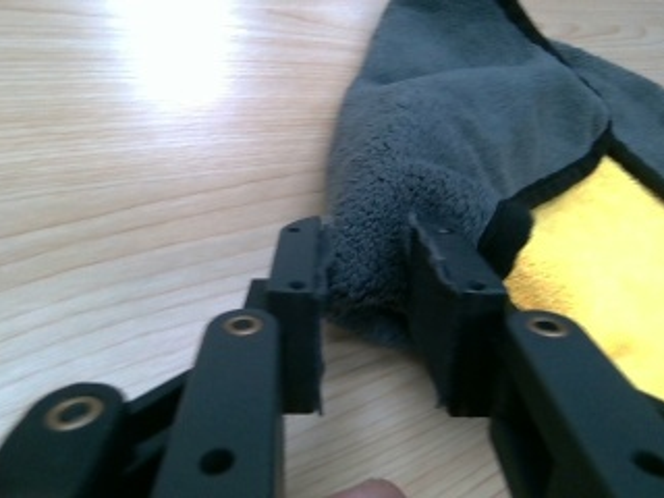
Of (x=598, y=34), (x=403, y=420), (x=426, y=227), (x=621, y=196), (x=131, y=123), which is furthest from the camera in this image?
(x=598, y=34)

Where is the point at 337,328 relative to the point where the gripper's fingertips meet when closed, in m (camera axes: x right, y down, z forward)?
(-0.006, 0.014, 0.010)

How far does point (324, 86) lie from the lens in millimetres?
191

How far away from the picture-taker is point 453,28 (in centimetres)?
22.0

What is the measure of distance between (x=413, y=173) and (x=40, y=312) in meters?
0.101

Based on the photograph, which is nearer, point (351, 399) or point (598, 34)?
point (351, 399)

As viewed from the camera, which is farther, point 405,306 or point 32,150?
point 32,150

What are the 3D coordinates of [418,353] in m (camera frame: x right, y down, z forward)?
(0.024, 0.029, 0.126)

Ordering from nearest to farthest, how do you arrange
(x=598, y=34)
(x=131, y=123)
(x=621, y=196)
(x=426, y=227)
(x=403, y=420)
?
1. (x=426, y=227)
2. (x=403, y=420)
3. (x=131, y=123)
4. (x=621, y=196)
5. (x=598, y=34)

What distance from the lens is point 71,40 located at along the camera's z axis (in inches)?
6.34

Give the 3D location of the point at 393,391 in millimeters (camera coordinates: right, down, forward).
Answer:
(17, 40, 126)

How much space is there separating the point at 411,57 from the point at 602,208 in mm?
107

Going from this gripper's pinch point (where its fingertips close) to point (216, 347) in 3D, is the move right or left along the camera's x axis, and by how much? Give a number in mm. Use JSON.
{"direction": "left", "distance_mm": 24}

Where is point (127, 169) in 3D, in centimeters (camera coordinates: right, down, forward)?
(-6.4, -2.5, 13.8)

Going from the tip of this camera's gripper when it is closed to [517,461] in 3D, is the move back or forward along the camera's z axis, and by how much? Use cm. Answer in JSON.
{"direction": "back", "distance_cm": 4.5}

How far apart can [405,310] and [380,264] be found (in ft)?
0.044

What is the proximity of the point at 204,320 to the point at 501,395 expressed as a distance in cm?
7.7

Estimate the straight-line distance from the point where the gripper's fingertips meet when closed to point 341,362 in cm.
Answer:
2.6

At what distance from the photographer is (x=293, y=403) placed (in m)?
0.080

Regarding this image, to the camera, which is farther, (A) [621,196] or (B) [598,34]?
(B) [598,34]

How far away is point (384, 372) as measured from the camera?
0.128 m

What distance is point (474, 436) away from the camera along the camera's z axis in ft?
0.412

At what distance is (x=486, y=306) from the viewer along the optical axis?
0.077 meters

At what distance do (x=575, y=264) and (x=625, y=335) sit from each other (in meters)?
0.029

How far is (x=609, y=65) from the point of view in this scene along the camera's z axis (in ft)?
0.819

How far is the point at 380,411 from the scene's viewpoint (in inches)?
4.78

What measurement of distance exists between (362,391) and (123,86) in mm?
131
